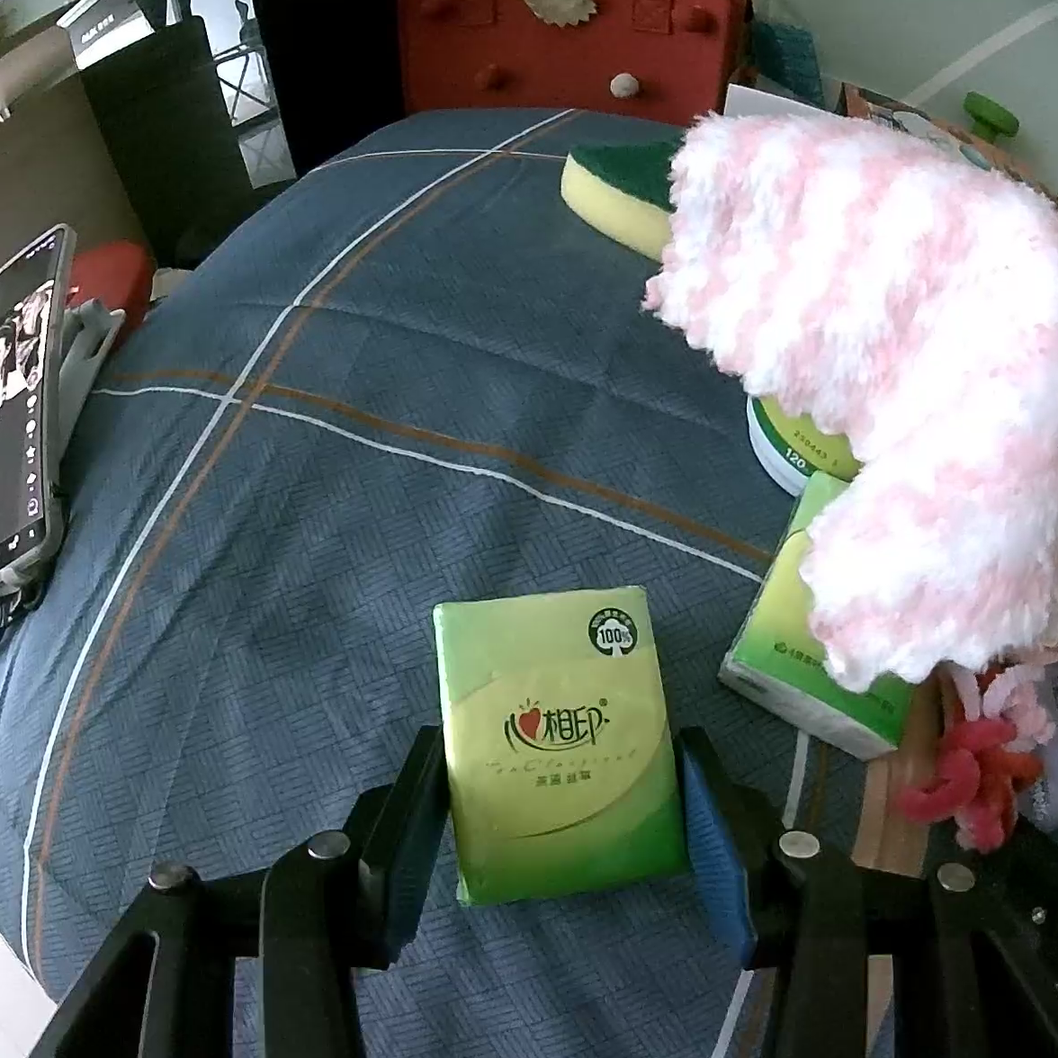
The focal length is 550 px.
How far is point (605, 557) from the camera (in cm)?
14.3
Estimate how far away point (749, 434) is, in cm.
15.9
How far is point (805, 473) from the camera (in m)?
0.142
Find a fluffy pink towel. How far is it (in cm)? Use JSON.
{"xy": [901, 291], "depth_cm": 8.0}
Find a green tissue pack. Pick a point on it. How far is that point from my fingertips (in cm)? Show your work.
Where the fingertips would meet: pixel (556, 744), depth ≈ 13.1 cm
Green tissue pack: pixel (551, 697), depth ≈ 10.8 cm
Forward = object depth - fingertip depth = 10.8 - 13.1 = -2.3 cm
Right of the fingertips ≈ -0.1 cm
Down from the fingertips ≈ -1.6 cm
Total distance = √(forward² + right² + down²) = √((-2.3)² + (-0.1)² + (-1.6)²) = 2.8 cm
